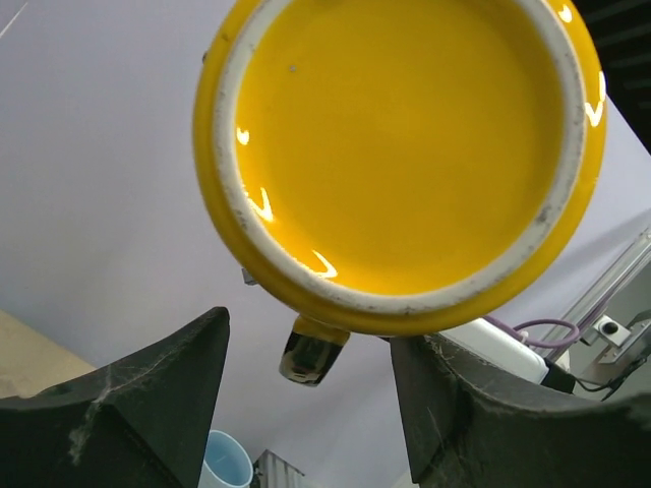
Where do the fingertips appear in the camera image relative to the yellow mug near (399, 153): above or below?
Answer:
The fingertips appear below the yellow mug near (399, 153) in the camera image.
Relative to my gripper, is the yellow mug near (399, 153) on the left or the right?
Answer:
Easy: right.
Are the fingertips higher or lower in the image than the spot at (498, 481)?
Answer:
In the image, the fingertips appear higher than the spot at (498, 481).
